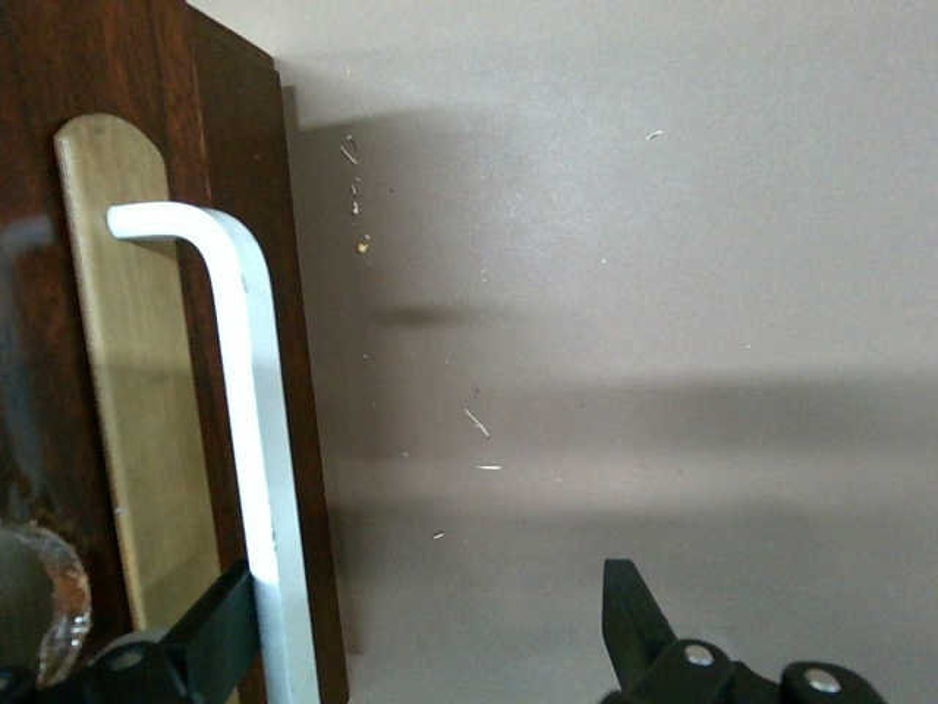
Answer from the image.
- In end-effector terms, how much left/right and up/down until the tool tip points at the white handle at 229,248? Round it. Write numbers in words.
- Five centimetres left and nine centimetres up.
